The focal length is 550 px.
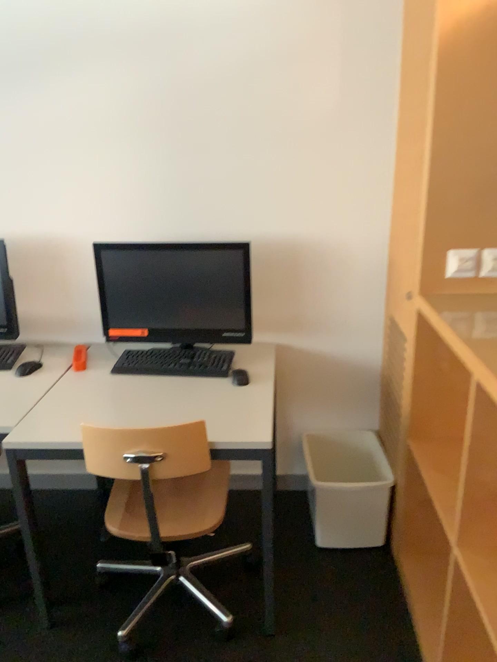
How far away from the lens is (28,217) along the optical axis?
2.23 m

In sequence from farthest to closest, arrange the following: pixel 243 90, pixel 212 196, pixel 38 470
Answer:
pixel 38 470 → pixel 212 196 → pixel 243 90

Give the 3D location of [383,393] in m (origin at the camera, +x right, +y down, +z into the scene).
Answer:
(0.58, 0.30, 2.36)

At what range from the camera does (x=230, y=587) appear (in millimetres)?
1980

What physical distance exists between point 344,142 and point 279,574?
1.62 m

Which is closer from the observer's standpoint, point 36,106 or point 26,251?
point 36,106

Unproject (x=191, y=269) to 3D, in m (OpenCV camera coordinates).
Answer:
(-0.20, -0.20, 2.00)

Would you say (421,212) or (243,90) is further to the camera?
(243,90)

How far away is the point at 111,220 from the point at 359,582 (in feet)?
5.47

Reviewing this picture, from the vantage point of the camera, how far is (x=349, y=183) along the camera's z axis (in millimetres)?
2102

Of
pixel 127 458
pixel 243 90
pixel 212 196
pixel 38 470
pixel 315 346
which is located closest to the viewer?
pixel 127 458

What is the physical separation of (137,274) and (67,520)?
112 centimetres

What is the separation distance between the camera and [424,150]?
1.66 m

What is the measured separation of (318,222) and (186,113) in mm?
643

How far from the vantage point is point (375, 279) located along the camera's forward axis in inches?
87.4

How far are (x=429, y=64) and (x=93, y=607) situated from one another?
2.07m

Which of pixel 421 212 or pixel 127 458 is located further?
pixel 421 212

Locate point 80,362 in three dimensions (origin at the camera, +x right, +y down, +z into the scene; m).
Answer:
(-0.65, 0.15, 2.13)

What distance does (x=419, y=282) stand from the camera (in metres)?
1.81

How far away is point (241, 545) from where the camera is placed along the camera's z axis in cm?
218

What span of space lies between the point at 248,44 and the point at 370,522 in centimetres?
183

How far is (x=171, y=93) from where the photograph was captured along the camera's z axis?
2025 millimetres

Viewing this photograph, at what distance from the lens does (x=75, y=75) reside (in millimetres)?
2033
